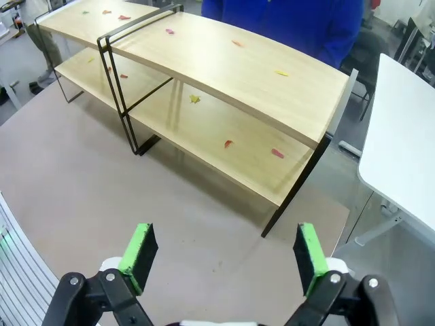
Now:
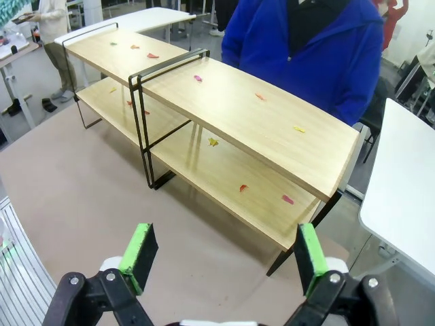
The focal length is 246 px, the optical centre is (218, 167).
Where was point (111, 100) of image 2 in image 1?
[89, 70]
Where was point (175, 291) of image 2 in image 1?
[166, 259]
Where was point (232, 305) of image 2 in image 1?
[227, 270]
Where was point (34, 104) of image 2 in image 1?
[21, 89]
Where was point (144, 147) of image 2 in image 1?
[122, 111]
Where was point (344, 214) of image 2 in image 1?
[343, 172]
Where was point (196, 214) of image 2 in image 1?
[184, 177]
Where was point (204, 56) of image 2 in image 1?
[178, 10]
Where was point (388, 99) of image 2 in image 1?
[382, 55]
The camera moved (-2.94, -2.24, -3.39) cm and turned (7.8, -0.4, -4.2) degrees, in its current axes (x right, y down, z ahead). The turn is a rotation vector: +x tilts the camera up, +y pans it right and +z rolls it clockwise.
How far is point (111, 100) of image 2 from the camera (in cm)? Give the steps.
Same point in image 1: (89, 70)
Lens distortion: too large to triangulate
Depth ≈ 70.5 cm
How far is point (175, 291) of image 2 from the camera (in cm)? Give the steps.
Same point in image 1: (166, 259)
Lens distortion: too large to triangulate
Depth ≈ 51.7 cm
